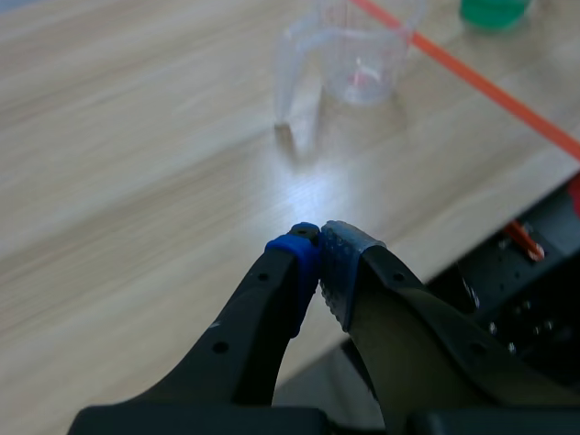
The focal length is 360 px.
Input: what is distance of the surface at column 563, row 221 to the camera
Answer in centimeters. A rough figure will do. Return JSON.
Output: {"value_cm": 51}
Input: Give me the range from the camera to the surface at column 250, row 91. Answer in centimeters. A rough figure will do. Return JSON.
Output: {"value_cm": 38}
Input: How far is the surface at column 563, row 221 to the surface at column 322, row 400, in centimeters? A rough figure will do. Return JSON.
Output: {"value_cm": 65}
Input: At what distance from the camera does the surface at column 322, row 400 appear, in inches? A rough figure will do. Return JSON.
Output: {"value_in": 34}
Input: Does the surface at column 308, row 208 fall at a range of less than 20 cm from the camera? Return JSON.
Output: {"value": false}
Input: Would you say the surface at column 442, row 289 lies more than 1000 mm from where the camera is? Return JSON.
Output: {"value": false}
